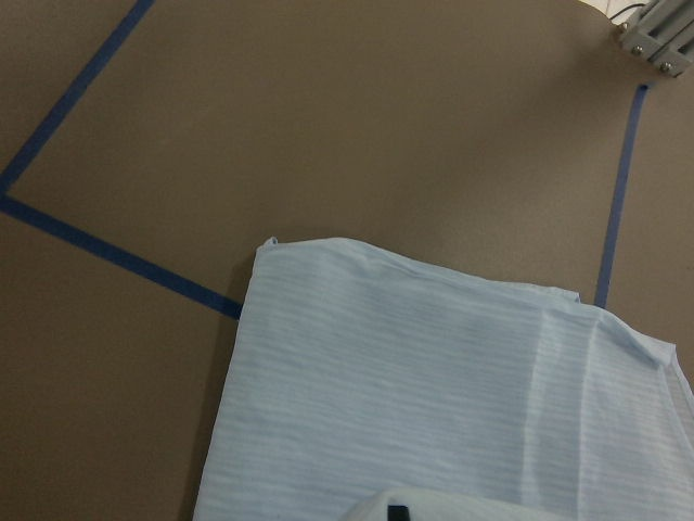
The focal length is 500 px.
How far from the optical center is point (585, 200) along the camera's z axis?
0.41 metres

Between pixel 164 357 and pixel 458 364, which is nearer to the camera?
pixel 164 357

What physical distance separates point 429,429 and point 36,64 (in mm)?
348

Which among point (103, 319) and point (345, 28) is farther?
point (345, 28)

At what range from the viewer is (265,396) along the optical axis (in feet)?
0.96

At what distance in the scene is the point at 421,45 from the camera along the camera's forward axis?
41.9 cm

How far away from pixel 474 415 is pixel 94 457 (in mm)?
223

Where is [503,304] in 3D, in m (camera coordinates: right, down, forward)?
(0.109, 0.029, 0.353)

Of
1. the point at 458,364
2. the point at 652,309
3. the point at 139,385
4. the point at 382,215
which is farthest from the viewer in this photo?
the point at 652,309

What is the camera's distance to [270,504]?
279 millimetres

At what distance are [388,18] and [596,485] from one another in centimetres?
38.1

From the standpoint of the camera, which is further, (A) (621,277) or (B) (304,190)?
(A) (621,277)

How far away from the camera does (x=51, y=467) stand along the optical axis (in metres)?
0.26

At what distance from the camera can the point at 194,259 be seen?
315mm

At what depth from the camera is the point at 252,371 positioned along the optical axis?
11.65 inches

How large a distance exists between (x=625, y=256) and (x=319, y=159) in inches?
10.00

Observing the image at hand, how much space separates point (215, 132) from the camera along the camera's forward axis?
347 mm

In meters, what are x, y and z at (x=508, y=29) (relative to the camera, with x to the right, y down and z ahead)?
(0.143, -0.208, 0.449)

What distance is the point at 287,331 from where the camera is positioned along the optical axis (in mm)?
309

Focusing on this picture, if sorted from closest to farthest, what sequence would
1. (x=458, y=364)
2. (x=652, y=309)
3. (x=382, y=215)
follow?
(x=458, y=364), (x=382, y=215), (x=652, y=309)

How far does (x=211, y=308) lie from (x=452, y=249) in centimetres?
17.2

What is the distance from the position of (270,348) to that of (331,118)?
177 mm

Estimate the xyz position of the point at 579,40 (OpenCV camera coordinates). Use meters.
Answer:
(0.214, -0.206, 0.465)
